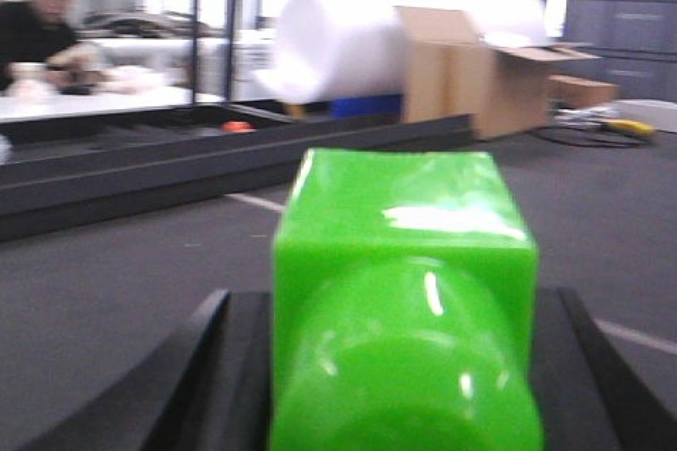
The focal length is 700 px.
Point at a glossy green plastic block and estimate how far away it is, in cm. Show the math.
Location: (403, 237)
Edges: (273, 327), (532, 327)
Apparent size = 532 - 273 = 259 px
Real size ≈ 3.6 cm
Distance = focal length * real size / apparent size = 700 * 3.6 / 259 = 9.7 cm
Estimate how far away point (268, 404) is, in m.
0.097
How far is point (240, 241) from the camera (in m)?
1.052
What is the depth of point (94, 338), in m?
0.748
